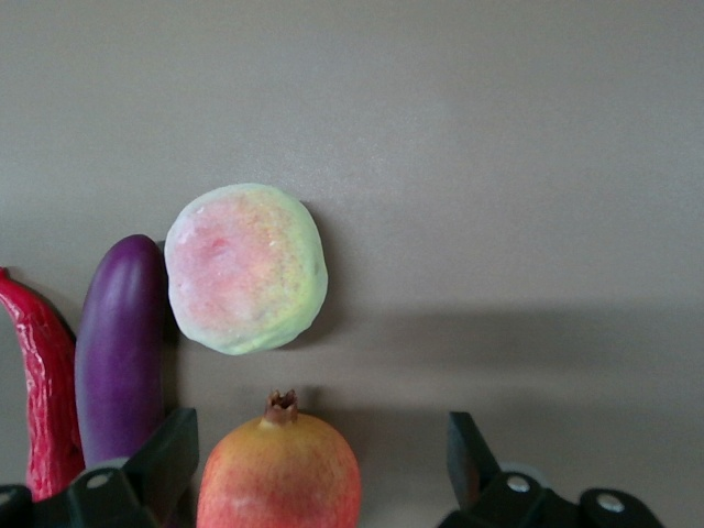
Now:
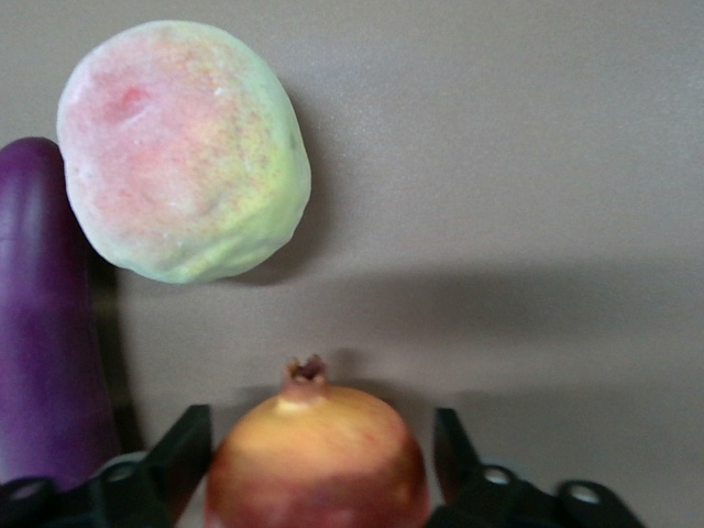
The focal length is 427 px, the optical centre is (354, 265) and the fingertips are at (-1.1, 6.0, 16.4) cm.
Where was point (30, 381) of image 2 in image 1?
[119, 409]
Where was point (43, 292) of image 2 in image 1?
[134, 345]
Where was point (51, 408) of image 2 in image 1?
[130, 429]
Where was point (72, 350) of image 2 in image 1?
[147, 387]
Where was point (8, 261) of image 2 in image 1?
[114, 324]
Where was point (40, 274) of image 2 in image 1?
[133, 333]
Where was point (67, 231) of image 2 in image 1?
[154, 303]
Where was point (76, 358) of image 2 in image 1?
[150, 393]
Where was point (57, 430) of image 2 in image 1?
[132, 442]
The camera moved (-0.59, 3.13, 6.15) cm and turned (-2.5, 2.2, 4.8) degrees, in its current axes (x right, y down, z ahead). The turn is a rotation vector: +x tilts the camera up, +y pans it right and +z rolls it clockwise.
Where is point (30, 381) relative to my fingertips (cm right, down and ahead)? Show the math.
In image 1: (119, 409)
Lens distortion: small
Corrected for the turn = (119, 409) rotated by (2.5, -2.2, -4.8) degrees = (113, 411)
Disparity in x = 113 - 30 = 83 px
Pixels from centre = 113 - 354 = -241 px
Depth = (focal length * move right - pixels from centre * move ahead) / disparity = (427 * (-0.59) - (-241) * 6.15) / 83 = (-251.93 - (-1482.15)) / 83 = 1230.22 / 83 = 14.8 cm
Right of the camera ~ -11.4 cm
Down from the camera ~ 4.1 cm
From the fingertips = (right, down, depth) - fingertips = (-11.4, 4.1, 14.8) - (-1.1, 6.0, 16.4) = (-10.3, -1.9, -1.6) cm
Would the fingertips close on that exact spot? no
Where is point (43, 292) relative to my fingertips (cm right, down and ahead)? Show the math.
In image 1: (134, 345)
Lens distortion: small
Corrected for the turn = (134, 345) rotated by (2.5, -2.2, -4.8) degrees = (122, 346)
Disparity in x = 122 - 43 = 79 px
Pixels from centre = 122 - 354 = -232 px
Depth = (focal length * move right - pixels from centre * move ahead) / disparity = (427 * (-0.59) - (-232) * 6.15) / 79 = (-251.93 - (-1426.8)) / 79 = 1174.87 / 79 = 14.9 cm
Right of the camera ~ -11.0 cm
Down from the camera ~ 0.9 cm
From the fingertips = (right, down, depth) - fingertips = (-11.0, 0.9, 14.9) - (-1.1, 6.0, 16.4) = (-9.9, -5.1, -1.5) cm
Would the fingertips close on that exact spot? no
